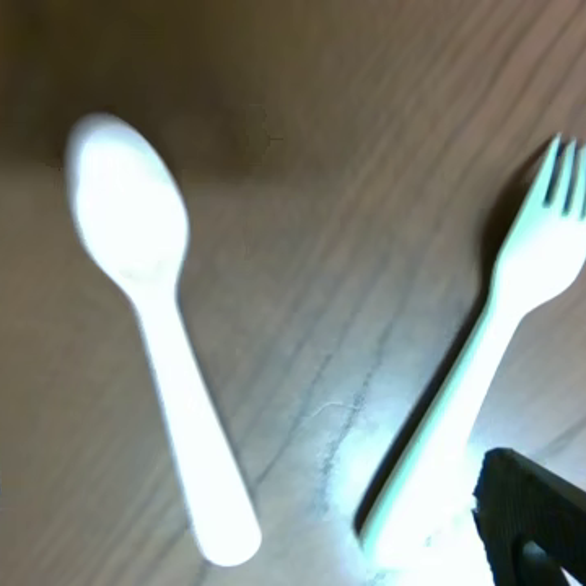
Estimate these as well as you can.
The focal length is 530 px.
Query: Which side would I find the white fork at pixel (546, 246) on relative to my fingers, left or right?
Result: right
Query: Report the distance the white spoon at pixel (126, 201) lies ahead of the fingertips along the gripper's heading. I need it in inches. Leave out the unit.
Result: 3.7
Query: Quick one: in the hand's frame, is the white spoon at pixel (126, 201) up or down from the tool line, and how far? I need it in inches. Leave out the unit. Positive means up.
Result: 1.1
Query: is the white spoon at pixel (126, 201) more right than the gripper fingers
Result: No.
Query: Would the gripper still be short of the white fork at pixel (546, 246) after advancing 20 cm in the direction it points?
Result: No.
